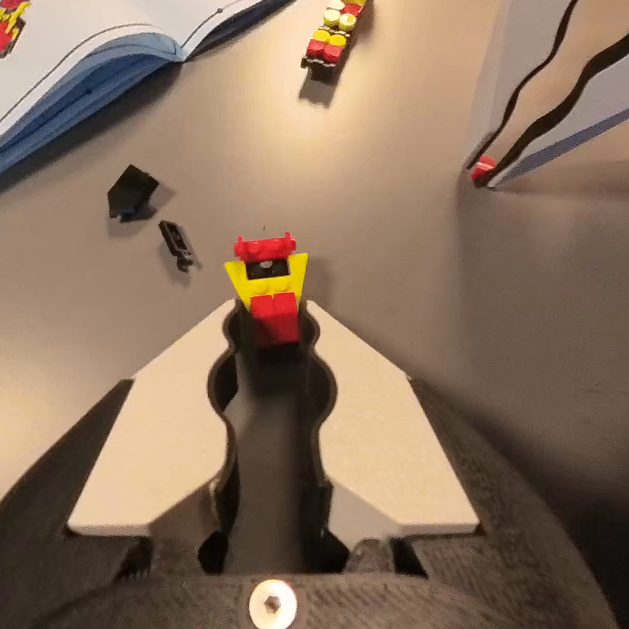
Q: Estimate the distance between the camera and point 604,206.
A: About 18.9cm.
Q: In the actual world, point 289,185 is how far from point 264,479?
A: About 12.4cm.
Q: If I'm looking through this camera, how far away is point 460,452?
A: About 7.8cm.
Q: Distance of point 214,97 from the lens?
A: About 19.1cm.
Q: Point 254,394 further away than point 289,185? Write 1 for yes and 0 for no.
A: 0
